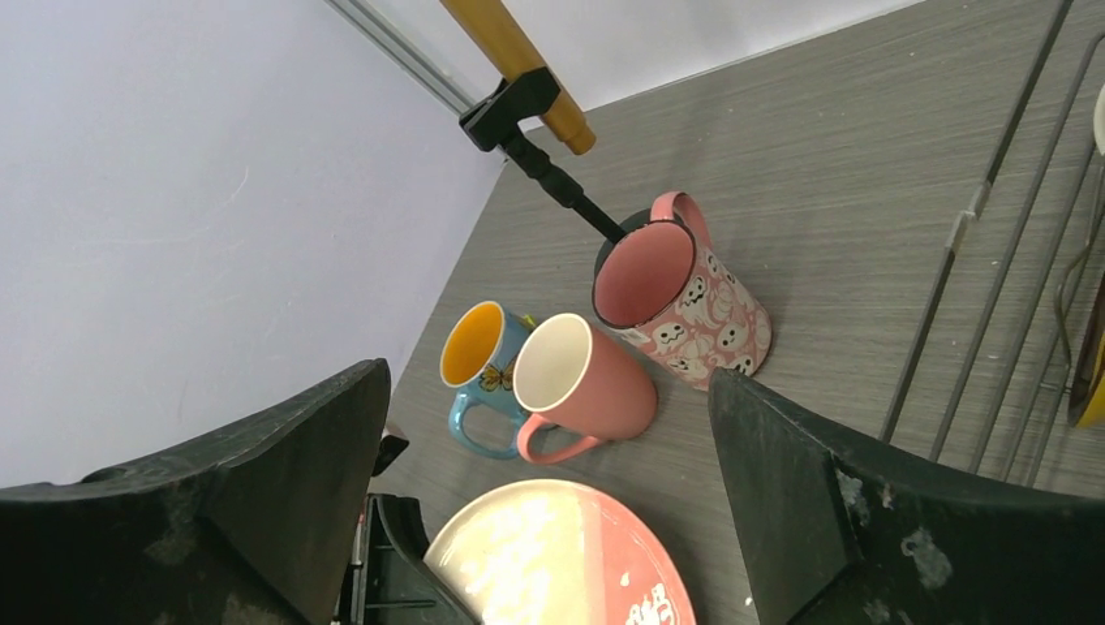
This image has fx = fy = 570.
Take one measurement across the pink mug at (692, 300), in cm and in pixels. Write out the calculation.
Real span: about 13.5 cm
Endpoints: (623, 239), (761, 361)
Span in pixels = sqrt((761 - 623)^2 + (361 - 239)^2) = 184 px
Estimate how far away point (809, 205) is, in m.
0.462
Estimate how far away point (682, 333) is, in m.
0.371
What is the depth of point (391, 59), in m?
0.849
